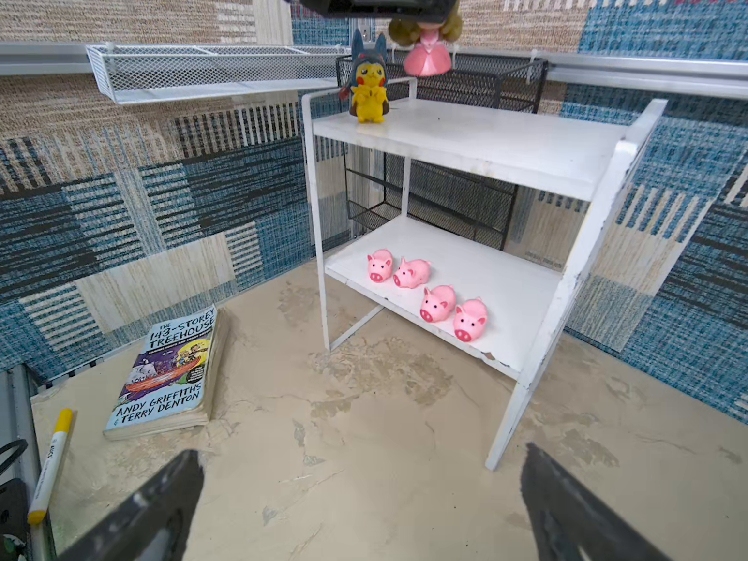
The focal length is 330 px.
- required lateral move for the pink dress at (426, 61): Right.
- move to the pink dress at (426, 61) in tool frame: Right 4.5 cm, up 11.4 cm and forward 19.0 cm.
